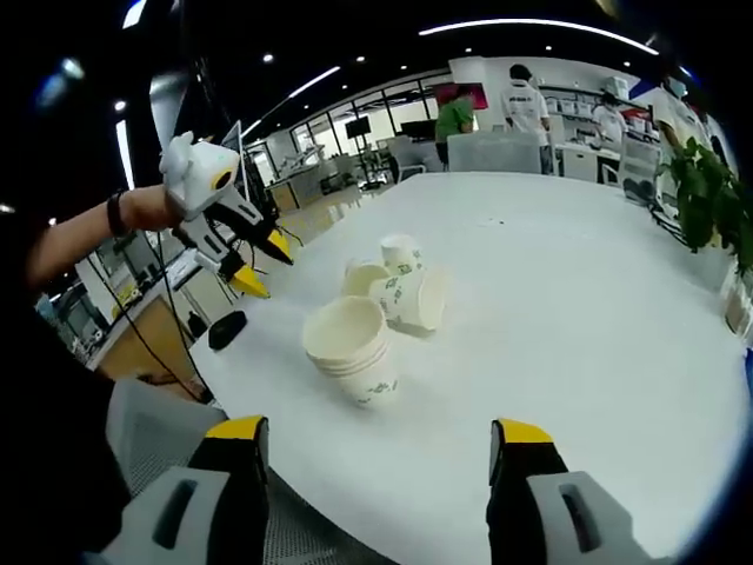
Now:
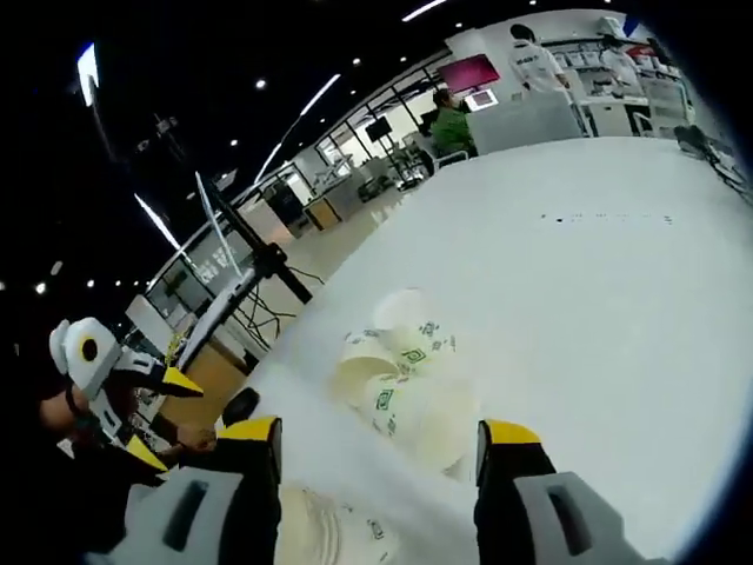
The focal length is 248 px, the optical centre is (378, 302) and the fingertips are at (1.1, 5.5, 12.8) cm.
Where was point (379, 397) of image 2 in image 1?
[387, 283]
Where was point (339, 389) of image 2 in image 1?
[344, 291]
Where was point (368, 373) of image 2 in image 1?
[373, 277]
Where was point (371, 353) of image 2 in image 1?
[377, 263]
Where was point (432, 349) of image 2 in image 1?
[416, 267]
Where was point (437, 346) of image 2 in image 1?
[419, 267]
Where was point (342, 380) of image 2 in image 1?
[351, 282]
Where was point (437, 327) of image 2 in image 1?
[420, 256]
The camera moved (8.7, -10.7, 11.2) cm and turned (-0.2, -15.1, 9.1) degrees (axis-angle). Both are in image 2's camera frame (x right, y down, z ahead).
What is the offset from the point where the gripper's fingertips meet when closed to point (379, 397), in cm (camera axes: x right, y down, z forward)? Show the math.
Same point in image 1: (387, 283)
Lens distortion: small
Without the rotation = (387, 283) rotated by (0.2, 15.1, -9.1) degrees = (451, 275)
Shift in y = 275 - 397 = -122 px
Pixels from centre = 275 - 302 = -27 px
Depth = (focal length · move down - pixels from centre · move ahead) / shift = (248 · (-10.7) - (-27) · 11.2) / (-122) = (-2653.6 - (-302.4)) / (-122) = -2351.2 / (-122) = 19.3 cm
Right of the camera ≈ 0.1 cm
Down from the camera ≈ 7.8 cm
From the fingertips = (right, down, depth) - fingertips = (0.1, 7.8, 19.3) - (1.1, 5.5, 12.8) = (-1.0, 2.3, 6.5) cm
If I closed now, would that point be between the fingertips? no
